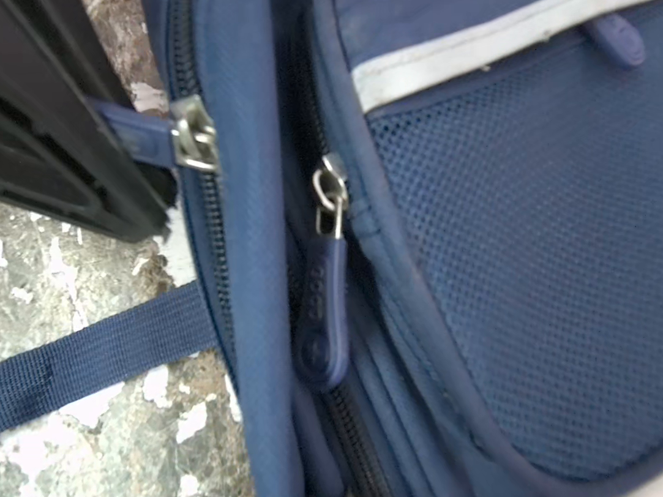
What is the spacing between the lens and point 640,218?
117 mm

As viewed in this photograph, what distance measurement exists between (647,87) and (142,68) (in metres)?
0.196

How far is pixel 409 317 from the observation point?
86mm

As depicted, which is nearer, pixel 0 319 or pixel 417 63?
pixel 417 63

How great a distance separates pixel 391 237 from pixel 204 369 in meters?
0.108

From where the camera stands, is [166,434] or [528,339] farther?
[166,434]

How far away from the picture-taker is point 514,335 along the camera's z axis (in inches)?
3.75

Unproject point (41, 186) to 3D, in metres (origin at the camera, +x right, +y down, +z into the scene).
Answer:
(-0.064, -0.013, 0.088)

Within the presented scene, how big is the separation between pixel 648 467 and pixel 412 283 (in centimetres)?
7.2

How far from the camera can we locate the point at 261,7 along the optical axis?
7.6cm

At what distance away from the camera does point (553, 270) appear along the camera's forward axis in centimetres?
10.2

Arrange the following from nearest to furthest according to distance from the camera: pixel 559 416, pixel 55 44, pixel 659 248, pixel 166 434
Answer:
pixel 55 44
pixel 559 416
pixel 659 248
pixel 166 434

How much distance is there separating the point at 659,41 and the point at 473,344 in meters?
0.117

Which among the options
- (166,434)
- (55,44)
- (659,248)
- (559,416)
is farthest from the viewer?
(166,434)

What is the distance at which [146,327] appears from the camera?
156 millimetres

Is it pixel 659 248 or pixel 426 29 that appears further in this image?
pixel 659 248

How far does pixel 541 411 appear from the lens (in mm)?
95

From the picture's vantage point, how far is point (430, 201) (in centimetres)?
8.9

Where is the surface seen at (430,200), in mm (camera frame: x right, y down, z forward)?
(21, -10, 89)

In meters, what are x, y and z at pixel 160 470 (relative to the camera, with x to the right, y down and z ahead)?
(-0.064, 0.077, 0.149)

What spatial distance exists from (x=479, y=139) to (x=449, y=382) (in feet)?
0.169

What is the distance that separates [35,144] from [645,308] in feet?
0.476

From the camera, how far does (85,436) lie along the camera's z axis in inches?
5.87
